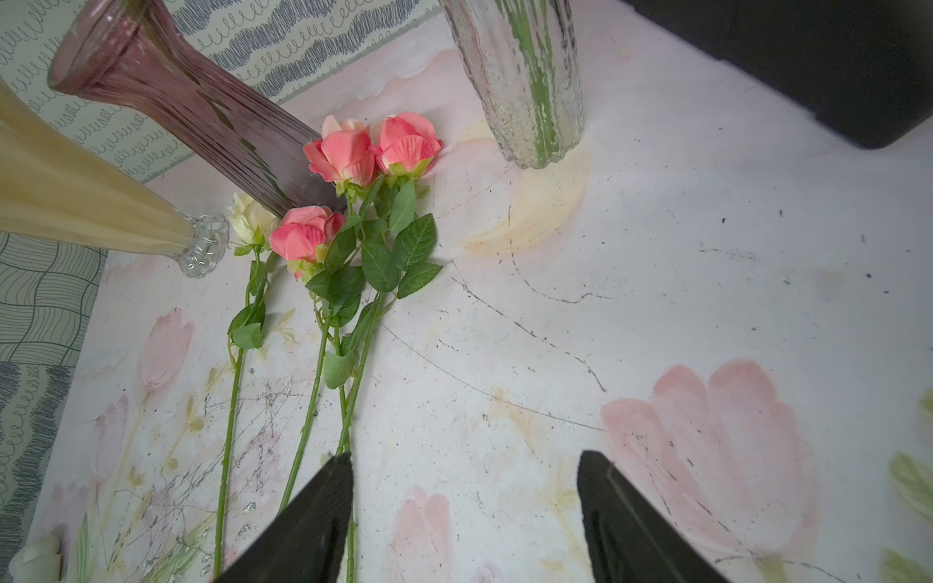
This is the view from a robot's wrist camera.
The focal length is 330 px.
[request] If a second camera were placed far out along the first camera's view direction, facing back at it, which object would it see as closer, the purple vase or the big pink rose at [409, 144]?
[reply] the big pink rose
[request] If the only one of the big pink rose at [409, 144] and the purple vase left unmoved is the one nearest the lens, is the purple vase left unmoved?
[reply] yes
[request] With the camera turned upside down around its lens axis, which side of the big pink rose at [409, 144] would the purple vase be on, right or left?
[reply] right
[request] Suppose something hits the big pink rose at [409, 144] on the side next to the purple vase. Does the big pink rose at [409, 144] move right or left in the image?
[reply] right
